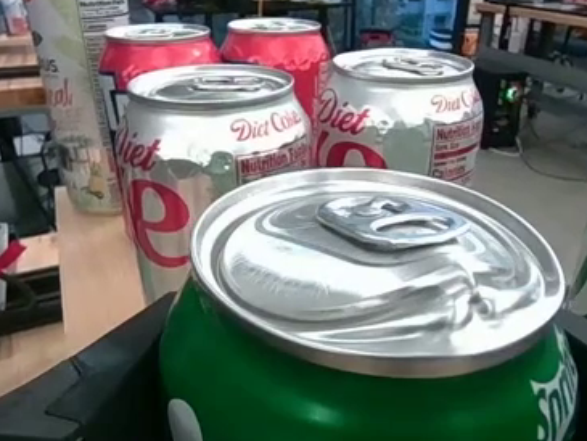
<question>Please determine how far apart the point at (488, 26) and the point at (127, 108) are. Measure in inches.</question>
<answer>150.0 in.</answer>
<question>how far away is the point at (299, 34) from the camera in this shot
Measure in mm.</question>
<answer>292 mm.</answer>
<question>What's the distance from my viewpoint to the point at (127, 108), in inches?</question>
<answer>6.6 in.</answer>
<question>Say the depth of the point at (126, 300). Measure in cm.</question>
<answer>27.4 cm.</answer>
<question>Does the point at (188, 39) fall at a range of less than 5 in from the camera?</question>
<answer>No.</answer>
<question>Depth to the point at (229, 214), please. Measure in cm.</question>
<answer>8.5 cm.</answer>
